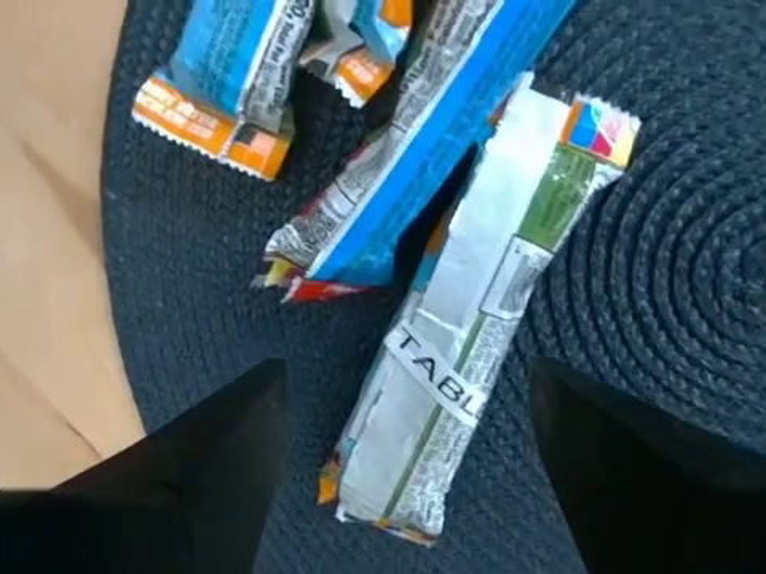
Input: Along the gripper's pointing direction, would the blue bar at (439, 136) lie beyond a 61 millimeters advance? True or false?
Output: false
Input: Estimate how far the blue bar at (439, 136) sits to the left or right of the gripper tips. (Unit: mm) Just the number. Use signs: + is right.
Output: 7
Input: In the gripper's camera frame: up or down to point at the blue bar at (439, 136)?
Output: up
